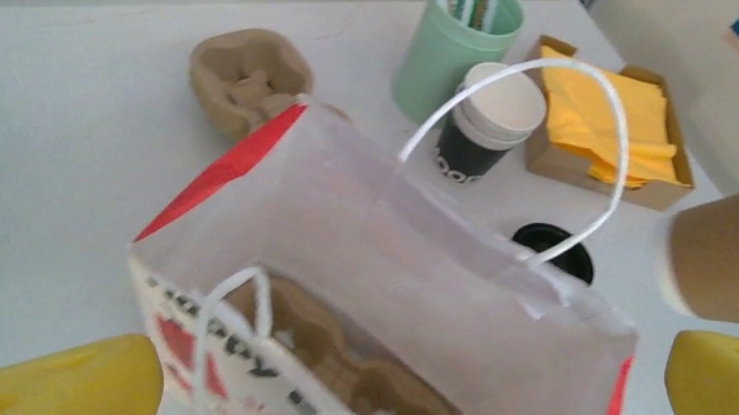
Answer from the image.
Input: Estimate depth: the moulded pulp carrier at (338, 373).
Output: 40.5 centimeters.
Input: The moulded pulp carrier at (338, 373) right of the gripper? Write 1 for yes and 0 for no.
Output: 0
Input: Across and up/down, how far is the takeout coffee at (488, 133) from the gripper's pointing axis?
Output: Right: 7.7 centimeters, then down: 10.9 centimeters.
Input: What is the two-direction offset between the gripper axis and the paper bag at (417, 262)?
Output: Right: 0.5 centimeters, then down: 11.0 centimeters.
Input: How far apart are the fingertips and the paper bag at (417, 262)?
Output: 21.4 centimeters.
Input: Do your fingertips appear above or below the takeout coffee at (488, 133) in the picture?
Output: Below.
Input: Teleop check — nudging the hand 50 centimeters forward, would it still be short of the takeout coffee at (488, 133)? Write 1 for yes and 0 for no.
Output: 0
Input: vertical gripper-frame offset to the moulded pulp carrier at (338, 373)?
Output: Down: 25.0 centimeters.
